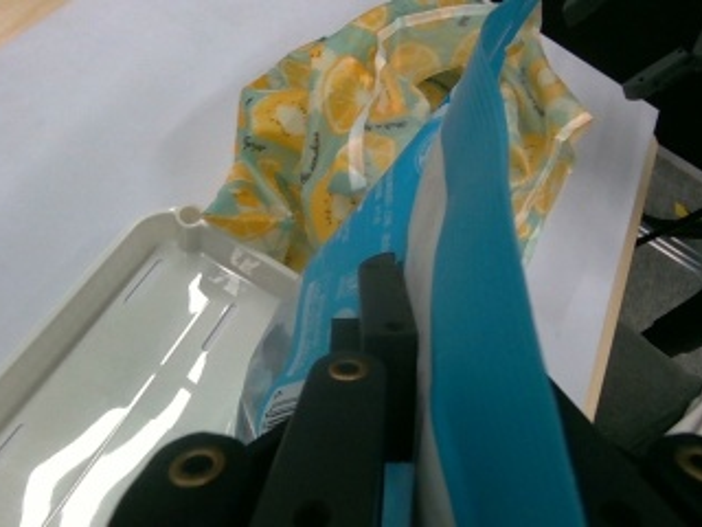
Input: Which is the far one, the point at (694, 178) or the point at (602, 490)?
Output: point at (694, 178)
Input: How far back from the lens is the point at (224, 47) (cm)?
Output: 39.6
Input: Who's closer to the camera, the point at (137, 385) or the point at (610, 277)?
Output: point at (137, 385)
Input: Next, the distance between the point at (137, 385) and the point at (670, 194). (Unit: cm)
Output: 176.5
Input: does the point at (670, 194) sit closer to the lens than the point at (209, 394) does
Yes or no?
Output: no
